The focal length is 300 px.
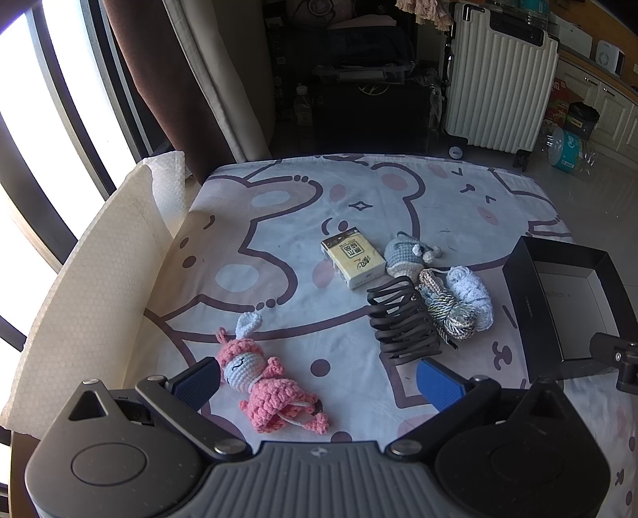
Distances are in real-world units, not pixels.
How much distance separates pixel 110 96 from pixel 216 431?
0.608 meters

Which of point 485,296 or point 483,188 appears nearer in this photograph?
point 485,296

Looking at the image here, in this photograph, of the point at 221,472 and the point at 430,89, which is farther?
the point at 430,89

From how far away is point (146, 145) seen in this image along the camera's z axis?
48.4 cm

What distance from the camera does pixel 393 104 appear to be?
690mm

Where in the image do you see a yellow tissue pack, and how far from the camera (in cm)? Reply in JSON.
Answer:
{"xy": [354, 257], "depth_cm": 36.5}

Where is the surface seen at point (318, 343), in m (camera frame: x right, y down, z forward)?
(0.000, 0.058, 0.332)

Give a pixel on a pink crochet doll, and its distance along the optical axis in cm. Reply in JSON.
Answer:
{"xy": [267, 383], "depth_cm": 27.3}

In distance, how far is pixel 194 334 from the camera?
1.159 feet

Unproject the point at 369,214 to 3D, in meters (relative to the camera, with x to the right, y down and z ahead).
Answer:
(0.080, -0.119, 0.445)

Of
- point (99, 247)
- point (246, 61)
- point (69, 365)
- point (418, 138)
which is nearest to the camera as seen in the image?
point (69, 365)

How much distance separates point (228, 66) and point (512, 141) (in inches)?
35.12

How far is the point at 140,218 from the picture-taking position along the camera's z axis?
0.351m

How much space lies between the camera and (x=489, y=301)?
0.301 meters

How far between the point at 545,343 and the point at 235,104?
576 millimetres

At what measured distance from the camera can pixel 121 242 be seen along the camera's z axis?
318 mm

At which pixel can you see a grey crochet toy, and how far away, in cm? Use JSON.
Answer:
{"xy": [407, 255], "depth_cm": 34.1}

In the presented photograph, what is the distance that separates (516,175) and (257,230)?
54.1 cm

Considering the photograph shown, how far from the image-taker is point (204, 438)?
0.204 feet

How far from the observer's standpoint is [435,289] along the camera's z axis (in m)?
0.321
